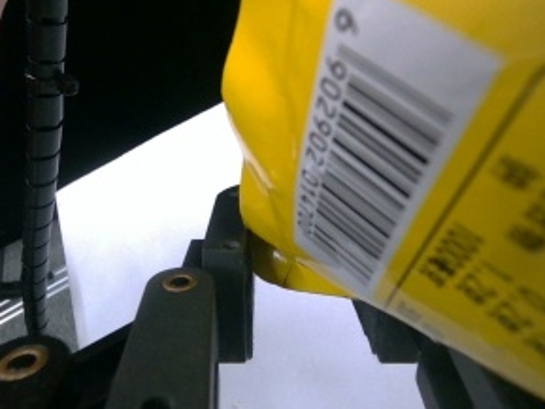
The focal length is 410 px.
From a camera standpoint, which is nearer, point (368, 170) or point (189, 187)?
point (368, 170)

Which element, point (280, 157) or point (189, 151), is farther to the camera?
point (189, 151)

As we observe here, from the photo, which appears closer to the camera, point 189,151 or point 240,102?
point 240,102

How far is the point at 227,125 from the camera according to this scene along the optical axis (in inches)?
13.64

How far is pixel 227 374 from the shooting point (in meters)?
0.215

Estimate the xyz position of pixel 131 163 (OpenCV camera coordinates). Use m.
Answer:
(-0.122, -0.036, 0.351)

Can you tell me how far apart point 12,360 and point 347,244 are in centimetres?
5.8

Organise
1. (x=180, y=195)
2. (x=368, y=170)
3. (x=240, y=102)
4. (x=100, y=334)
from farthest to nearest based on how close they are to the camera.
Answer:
(x=180, y=195), (x=100, y=334), (x=240, y=102), (x=368, y=170)

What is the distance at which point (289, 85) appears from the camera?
6.4cm

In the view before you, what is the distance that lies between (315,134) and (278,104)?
0.014 meters

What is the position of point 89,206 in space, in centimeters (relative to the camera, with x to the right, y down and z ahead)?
(-14.9, 0.1, 32.9)

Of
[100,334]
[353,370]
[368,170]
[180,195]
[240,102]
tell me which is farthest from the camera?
[180,195]

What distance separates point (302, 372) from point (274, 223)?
14.6 centimetres

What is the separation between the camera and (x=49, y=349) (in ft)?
0.204

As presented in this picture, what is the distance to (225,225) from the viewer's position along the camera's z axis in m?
0.094

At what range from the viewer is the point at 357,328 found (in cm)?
21.2

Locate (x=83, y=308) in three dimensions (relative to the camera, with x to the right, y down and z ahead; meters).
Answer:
(-0.124, 0.068, 0.267)

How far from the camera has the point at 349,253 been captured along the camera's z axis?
0.078 meters

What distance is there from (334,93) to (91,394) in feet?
0.205

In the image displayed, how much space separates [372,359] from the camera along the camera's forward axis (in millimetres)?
201

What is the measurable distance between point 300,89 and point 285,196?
28 millimetres

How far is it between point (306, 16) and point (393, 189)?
1.16 inches

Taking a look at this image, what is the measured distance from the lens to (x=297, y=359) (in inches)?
8.30
